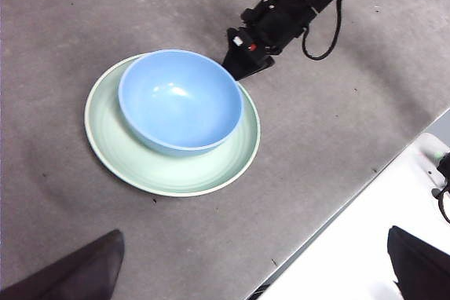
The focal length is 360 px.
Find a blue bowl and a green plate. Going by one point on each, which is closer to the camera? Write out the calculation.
Blue bowl: at (181, 102), depth ≈ 49.2 cm
Green plate: at (159, 174), depth ≈ 43.7 cm
Depths: 43.7 < 49.2
Closer to the camera: green plate
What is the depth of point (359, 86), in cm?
62.9
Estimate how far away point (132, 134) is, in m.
0.450
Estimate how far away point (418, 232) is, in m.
0.493
